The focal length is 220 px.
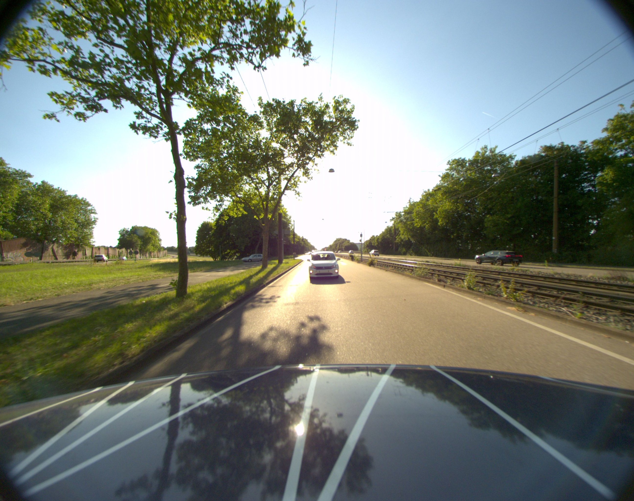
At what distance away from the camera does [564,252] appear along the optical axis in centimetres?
2507

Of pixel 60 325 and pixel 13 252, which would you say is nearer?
pixel 60 325

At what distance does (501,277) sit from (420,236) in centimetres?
4568

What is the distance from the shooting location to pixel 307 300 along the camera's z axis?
7.53m

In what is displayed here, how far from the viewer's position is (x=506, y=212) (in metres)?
31.2

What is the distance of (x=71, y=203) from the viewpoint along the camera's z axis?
50066 mm

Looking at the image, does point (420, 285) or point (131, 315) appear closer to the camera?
point (131, 315)

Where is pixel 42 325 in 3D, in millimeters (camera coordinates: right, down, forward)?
(-6776, 1772, 5467)

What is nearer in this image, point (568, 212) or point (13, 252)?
point (568, 212)

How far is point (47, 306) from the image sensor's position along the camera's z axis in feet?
23.8

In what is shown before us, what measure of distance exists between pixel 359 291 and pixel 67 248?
3011 inches

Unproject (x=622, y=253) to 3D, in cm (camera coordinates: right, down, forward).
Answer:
(2691, 8, 1968)

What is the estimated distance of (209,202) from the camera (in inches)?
735

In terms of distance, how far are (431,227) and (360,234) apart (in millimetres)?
28683

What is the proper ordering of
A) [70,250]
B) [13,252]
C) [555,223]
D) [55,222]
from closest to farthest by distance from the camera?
[555,223]
[13,252]
[55,222]
[70,250]

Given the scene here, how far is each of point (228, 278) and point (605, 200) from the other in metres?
37.9

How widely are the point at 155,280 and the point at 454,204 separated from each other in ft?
150

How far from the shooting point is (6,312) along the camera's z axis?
6561 mm

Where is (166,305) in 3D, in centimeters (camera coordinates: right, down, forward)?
(-435, 150, 640)

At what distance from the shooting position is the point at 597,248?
71.2 ft

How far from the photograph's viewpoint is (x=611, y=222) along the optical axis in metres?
20.2

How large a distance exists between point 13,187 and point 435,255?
73.2 m

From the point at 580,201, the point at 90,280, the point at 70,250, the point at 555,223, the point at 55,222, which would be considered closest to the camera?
the point at 90,280
